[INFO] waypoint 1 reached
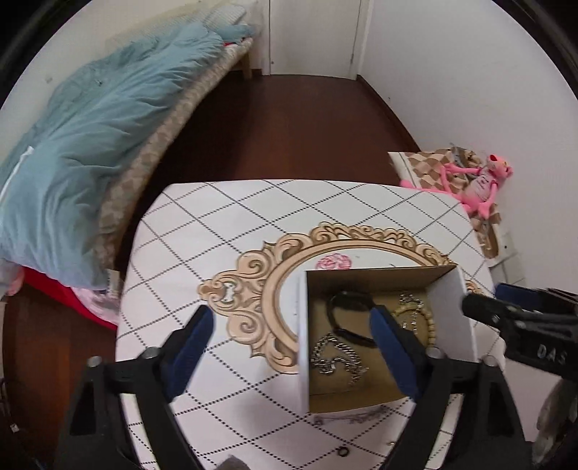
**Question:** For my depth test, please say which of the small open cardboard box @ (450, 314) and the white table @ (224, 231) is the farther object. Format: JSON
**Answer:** {"result": "white table"}

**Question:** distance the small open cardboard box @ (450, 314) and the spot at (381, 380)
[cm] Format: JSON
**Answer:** {"result_cm": 10.7}

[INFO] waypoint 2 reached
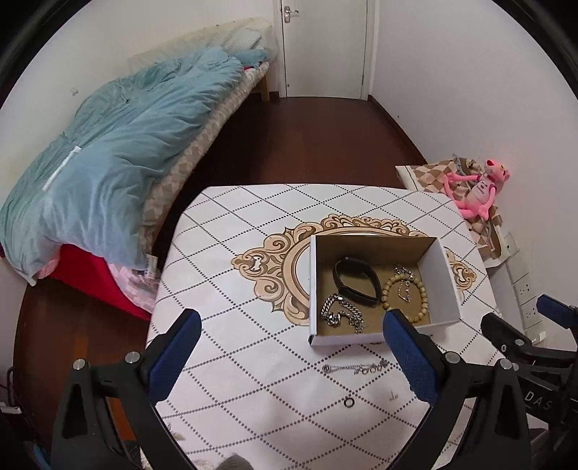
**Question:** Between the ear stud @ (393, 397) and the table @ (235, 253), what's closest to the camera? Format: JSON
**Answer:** {"result": "ear stud"}

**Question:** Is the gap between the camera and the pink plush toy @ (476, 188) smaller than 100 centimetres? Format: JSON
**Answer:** {"result": true}

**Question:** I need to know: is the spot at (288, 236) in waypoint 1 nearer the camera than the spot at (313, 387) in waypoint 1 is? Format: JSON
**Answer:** {"result": false}

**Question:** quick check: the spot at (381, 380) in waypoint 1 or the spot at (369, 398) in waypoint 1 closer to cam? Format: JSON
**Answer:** {"result": "spot at (369, 398) in waypoint 1"}

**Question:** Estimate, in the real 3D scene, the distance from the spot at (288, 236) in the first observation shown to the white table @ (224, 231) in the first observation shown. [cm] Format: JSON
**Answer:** {"result_cm": 8.5}

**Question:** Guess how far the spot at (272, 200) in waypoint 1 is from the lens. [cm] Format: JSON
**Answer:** {"result_cm": 31.1}

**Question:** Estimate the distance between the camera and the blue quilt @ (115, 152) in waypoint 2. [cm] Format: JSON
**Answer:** {"result_cm": 30.2}

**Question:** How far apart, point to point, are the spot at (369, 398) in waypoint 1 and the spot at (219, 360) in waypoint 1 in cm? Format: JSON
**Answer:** {"result_cm": 15.5}

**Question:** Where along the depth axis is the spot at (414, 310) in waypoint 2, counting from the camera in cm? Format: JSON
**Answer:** {"result_cm": 26.5}

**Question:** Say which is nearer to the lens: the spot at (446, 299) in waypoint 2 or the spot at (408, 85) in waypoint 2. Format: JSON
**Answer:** {"result": "spot at (446, 299) in waypoint 2"}

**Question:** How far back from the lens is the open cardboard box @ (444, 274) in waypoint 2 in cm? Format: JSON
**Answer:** {"result_cm": 23.2}

